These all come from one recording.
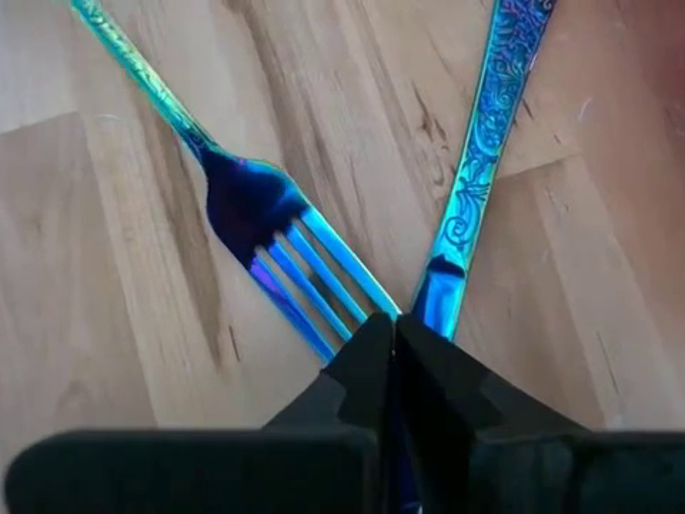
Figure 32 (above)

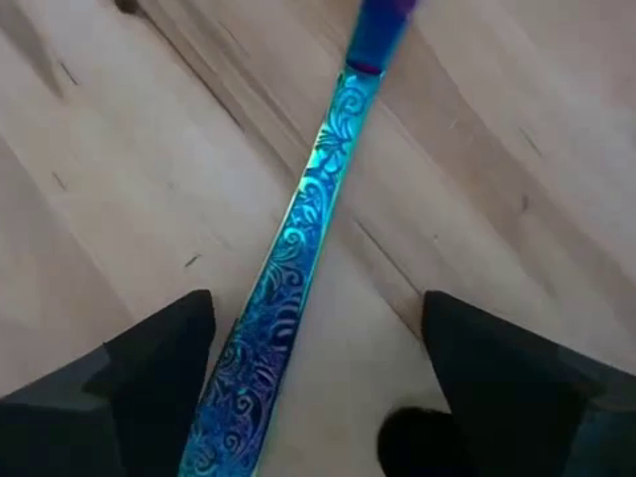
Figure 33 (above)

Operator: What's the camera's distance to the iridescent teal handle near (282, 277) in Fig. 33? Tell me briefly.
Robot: Approximately 10.4 centimetres.
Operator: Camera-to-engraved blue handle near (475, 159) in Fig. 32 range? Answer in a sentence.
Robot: The engraved blue handle near (475, 159) in Fig. 32 sits about 12.5 centimetres away.
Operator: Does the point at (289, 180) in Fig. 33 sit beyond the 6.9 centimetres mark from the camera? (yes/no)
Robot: yes
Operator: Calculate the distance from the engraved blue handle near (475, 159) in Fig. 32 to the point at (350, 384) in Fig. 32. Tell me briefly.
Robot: 8.0 centimetres
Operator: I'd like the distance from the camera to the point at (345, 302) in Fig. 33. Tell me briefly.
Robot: Roughly 10.7 centimetres from the viewpoint.
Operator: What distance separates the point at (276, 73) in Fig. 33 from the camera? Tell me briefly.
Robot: About 11.2 centimetres from the camera.
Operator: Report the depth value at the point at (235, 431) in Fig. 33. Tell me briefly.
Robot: Somewhere near 10.0 centimetres.
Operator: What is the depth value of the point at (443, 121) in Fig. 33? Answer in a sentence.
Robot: It's 11.5 centimetres away.
